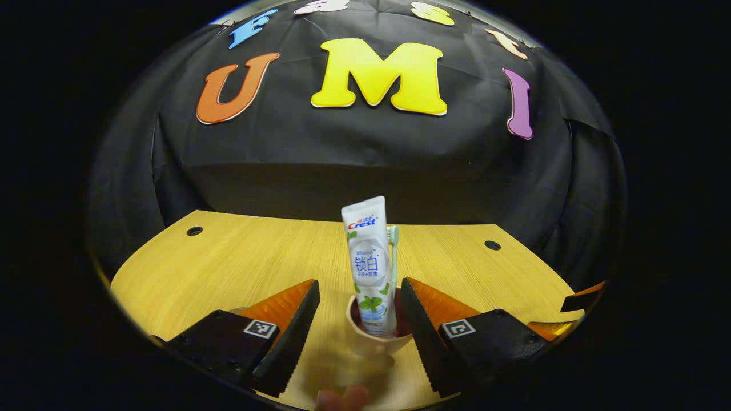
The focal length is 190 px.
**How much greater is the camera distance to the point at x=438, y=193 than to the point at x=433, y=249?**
Seen from the camera, the point at x=438, y=193 lies further off than the point at x=433, y=249 by about 0.074 meters.

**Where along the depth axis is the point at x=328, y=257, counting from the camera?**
The point at x=328, y=257 is at a depth of 0.354 meters.

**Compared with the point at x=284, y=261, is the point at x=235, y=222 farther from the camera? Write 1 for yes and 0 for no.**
1

